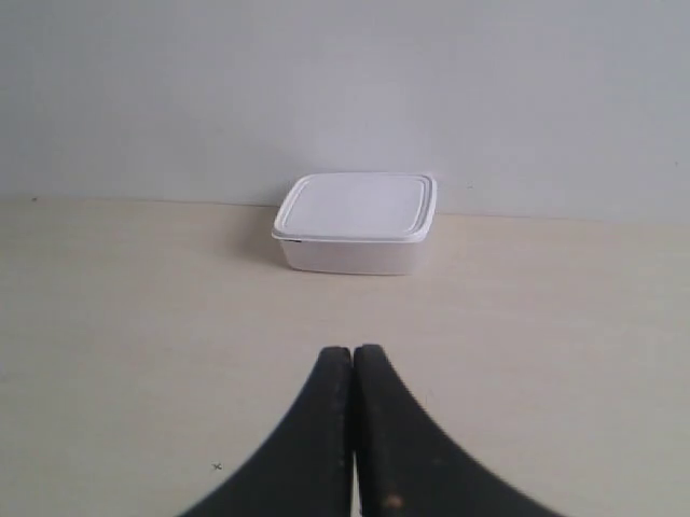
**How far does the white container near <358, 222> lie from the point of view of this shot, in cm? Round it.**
63 cm or so.

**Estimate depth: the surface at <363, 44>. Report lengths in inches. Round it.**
It's about 24 in away.

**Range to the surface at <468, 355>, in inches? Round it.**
21 in from the camera.

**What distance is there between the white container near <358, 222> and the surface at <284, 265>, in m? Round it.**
Estimated: 0.12 m.

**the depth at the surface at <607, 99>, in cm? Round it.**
The surface at <607, 99> sits about 57 cm away.

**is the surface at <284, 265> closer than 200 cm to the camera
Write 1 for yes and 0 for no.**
1

